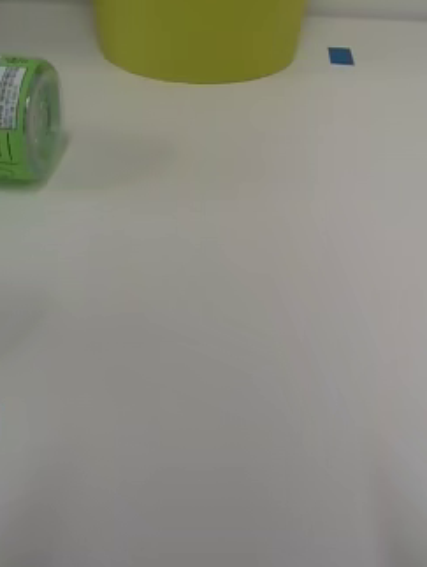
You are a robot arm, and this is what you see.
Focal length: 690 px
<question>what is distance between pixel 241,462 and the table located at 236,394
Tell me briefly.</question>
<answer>About 3.0 cm apart.</answer>
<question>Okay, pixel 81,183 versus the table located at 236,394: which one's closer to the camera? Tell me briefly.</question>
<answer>The table located at 236,394 is closer to the camera.</answer>
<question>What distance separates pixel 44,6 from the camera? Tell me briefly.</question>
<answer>Depth: 60.4 cm.</answer>
